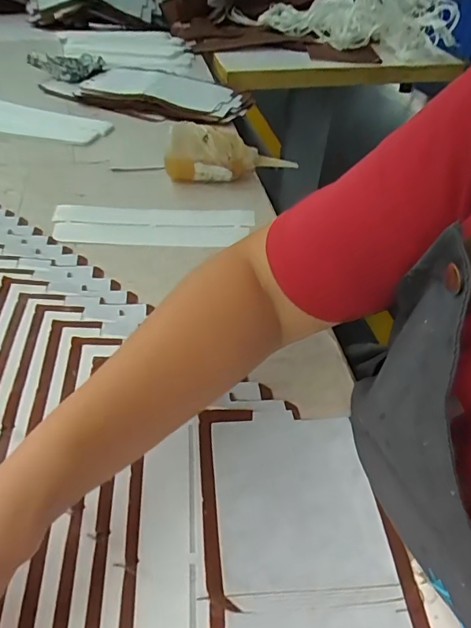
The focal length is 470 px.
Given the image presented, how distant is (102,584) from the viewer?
27.5cm

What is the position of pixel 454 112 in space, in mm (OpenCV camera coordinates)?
(101, -93, 218)

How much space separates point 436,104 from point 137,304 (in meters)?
0.297

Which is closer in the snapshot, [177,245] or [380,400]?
[380,400]

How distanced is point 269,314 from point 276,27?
0.823 m

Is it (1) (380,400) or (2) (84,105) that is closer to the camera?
(1) (380,400)

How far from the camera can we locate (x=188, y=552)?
0.288 m

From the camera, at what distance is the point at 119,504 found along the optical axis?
0.980ft

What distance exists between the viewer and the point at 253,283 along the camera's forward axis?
0.317 m

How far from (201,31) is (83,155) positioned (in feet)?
1.230

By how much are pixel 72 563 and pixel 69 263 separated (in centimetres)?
29.4

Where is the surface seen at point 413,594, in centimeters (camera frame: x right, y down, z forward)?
(10.5, 16.6, 27.8)

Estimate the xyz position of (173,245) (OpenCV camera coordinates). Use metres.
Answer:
(-0.068, -0.075, 0.515)

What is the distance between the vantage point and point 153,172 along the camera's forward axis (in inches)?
24.36

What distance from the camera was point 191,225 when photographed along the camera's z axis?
0.538 metres

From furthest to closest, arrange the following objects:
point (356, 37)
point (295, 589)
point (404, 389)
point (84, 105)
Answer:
1. point (356, 37)
2. point (84, 105)
3. point (295, 589)
4. point (404, 389)

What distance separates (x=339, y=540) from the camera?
297 mm

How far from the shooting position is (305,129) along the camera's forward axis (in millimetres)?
1168

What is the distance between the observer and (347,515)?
0.307 metres

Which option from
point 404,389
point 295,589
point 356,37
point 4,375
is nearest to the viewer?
point 404,389

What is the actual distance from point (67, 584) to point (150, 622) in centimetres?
5.4

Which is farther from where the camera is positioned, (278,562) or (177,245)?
(177,245)

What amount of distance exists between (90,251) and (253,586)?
36.2 centimetres
